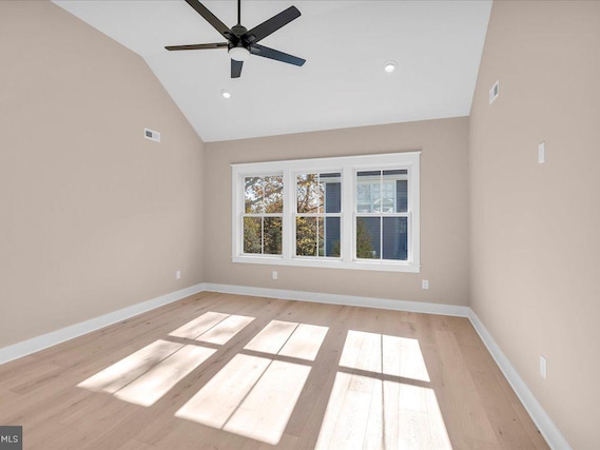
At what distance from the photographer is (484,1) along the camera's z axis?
2.84m

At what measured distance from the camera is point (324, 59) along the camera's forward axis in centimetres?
357

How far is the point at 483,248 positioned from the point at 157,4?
4.14 m

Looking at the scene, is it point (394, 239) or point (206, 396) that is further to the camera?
point (394, 239)

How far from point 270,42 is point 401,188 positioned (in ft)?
8.42

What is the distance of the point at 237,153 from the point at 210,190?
0.82 meters

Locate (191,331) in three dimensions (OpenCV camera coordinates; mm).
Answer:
(-1231, 1200, 3375)

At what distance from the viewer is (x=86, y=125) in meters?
3.26

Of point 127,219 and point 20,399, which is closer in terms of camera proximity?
point 20,399

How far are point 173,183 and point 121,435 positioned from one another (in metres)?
3.52

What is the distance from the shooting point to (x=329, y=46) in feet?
11.2

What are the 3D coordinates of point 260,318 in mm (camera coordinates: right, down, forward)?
(-505, 1195, 3852)

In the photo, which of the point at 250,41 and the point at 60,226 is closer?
the point at 250,41

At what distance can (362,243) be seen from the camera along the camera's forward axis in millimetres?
4617

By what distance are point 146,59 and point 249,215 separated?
2.66 m

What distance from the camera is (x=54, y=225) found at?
2.95 metres

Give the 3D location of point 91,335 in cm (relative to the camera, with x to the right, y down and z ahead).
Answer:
(-227, 120, 320)

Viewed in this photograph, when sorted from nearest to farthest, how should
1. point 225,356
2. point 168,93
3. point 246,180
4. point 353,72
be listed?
1. point 225,356
2. point 353,72
3. point 168,93
4. point 246,180

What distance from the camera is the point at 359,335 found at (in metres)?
3.36

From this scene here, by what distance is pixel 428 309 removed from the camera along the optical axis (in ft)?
13.8

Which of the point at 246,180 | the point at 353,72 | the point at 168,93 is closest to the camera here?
the point at 353,72

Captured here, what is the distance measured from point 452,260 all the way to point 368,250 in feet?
3.64

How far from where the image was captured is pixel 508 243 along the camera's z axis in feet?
8.39
